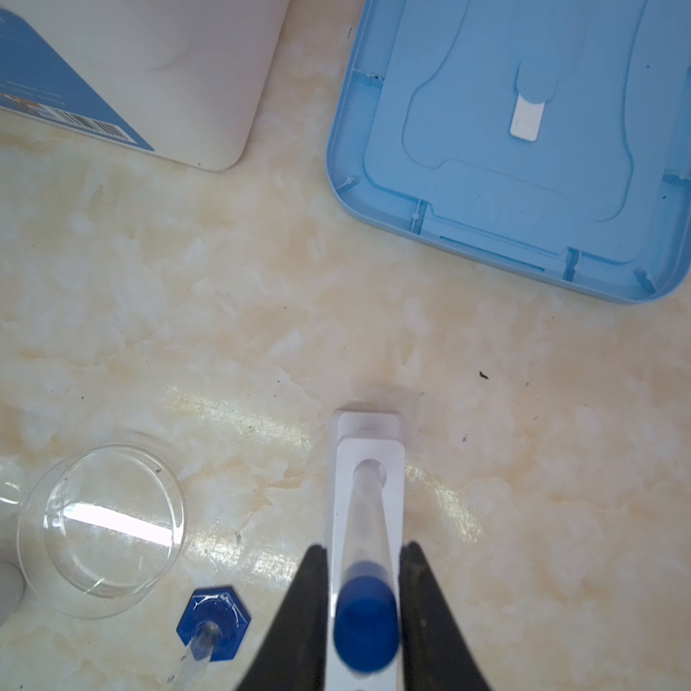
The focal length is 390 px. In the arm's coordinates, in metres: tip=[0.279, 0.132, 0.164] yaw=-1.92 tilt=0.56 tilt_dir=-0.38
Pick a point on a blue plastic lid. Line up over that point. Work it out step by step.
Blue plastic lid: at (531, 121)
Where the gripper would land: (356, 568)
Offset right in the picture: about 0.122 m
Offset up in the picture: about 0.205 m
Picture right, in the arm's axes = (cos(yaw), sin(yaw)) = (cos(-1.92), sin(-1.92)) = (-0.342, -0.940)
Picture up, in the arm's axes = (-sin(yaw), cos(yaw)) = (0.940, -0.342)
Move = offset right * picture right + offset up * picture up = 0.122 * (-0.342, -0.940) + 0.205 * (0.940, -0.342) = (0.151, -0.185) m
New position = tip + move = (0.279, 0.132) + (0.151, -0.185) = (0.430, -0.053) m
Distance to move = sqrt(0.151^2 + (-0.185)^2) = 0.239 m
Lined up before the move (within 0.02 m)? 0.239 >= 0.02, so no
